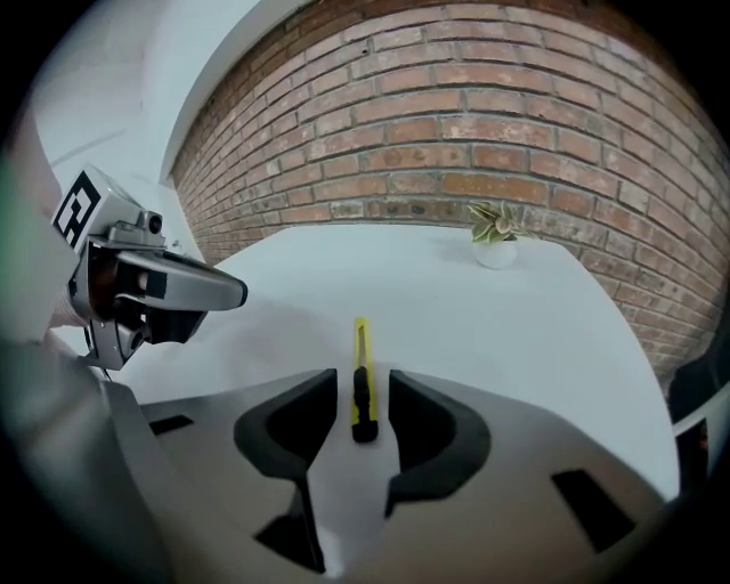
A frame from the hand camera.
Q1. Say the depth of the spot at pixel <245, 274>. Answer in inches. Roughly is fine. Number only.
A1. 12

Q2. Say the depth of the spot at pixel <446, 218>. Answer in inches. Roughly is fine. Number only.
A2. 14

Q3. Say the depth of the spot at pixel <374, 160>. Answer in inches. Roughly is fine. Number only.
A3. 14

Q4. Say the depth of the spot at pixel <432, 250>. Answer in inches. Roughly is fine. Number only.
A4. 11

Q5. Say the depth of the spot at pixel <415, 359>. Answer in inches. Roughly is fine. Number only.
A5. 5

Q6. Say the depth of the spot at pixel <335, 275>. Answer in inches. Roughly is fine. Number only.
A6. 10

